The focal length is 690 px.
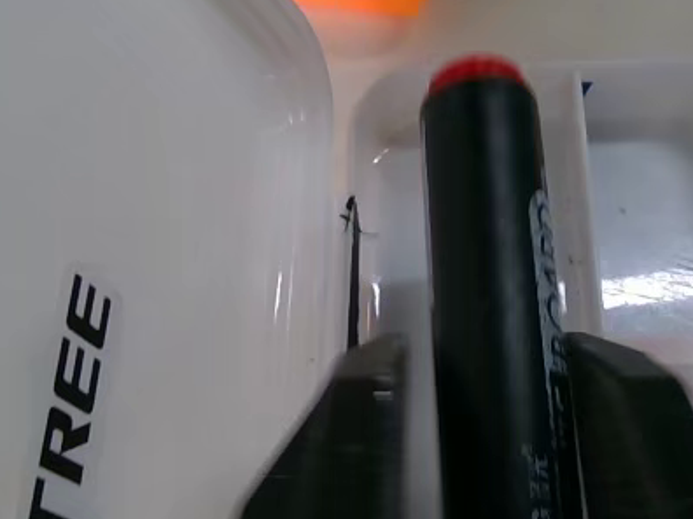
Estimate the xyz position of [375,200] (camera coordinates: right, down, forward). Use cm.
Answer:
(0.7, -1.3, 15.4)

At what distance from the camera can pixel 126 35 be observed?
0.102 m

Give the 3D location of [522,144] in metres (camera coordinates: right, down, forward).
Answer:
(0.026, -0.017, 0.102)

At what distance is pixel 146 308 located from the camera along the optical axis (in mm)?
98

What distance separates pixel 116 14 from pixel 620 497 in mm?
91

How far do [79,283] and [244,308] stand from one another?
33mm

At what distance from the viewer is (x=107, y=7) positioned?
10.0 cm

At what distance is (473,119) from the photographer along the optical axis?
103 mm

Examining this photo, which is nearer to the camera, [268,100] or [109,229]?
[109,229]

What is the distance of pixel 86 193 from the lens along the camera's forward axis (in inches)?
3.62

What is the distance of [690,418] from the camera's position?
7.0 centimetres

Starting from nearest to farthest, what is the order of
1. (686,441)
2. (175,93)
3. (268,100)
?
1. (686,441)
2. (175,93)
3. (268,100)

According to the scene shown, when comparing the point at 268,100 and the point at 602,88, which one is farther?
the point at 602,88

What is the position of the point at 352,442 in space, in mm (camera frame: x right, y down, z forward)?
(1, 19, 73)

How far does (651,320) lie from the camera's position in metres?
0.134

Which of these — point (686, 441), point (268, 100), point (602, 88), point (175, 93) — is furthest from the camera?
point (602, 88)

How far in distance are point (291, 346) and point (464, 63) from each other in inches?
2.26

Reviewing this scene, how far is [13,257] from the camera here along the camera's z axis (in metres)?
0.081

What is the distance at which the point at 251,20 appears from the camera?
0.129m

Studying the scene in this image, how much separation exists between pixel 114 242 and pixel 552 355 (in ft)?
0.197

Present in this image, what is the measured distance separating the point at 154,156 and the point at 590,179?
0.091 metres

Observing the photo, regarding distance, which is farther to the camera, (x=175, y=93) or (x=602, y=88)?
(x=602, y=88)

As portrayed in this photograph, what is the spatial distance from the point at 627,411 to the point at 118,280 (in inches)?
2.61
